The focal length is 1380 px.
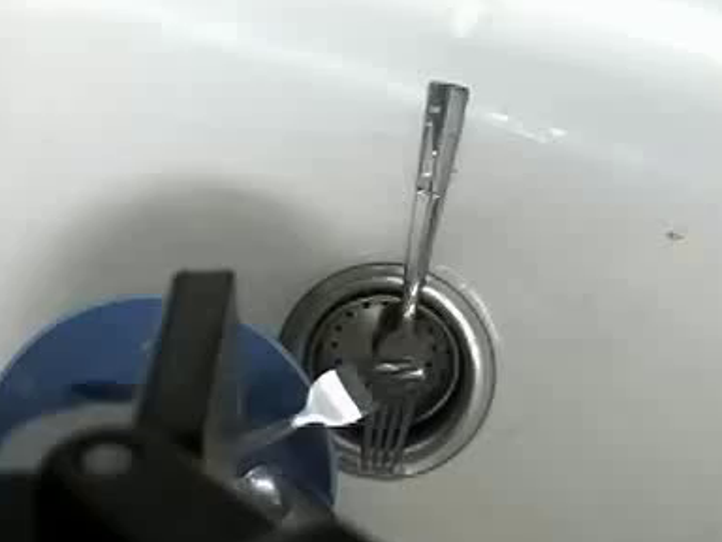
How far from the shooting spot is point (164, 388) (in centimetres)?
13.1

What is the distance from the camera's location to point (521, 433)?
71.3 cm

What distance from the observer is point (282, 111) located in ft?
2.248

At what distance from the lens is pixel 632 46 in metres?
0.525

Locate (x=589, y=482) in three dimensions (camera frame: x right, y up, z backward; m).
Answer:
(0.116, -0.107, -0.713)

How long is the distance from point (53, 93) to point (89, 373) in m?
0.141

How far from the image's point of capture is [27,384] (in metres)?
0.662

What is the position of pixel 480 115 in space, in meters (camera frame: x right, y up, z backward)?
(0.059, 0.078, -0.682)

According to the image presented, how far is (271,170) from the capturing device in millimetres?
692

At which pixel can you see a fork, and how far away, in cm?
(422, 253), 69.9 cm

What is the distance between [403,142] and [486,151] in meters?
0.042

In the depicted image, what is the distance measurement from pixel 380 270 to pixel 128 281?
0.422 feet

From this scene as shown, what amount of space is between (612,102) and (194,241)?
0.220m

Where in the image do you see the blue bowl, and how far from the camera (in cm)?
(72, 350), 65.9 cm

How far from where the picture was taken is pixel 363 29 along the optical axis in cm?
66.8

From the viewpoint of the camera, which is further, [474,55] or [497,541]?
[497,541]

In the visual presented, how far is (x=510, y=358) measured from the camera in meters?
0.707

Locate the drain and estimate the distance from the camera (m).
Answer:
(476, 354), 0.710 m
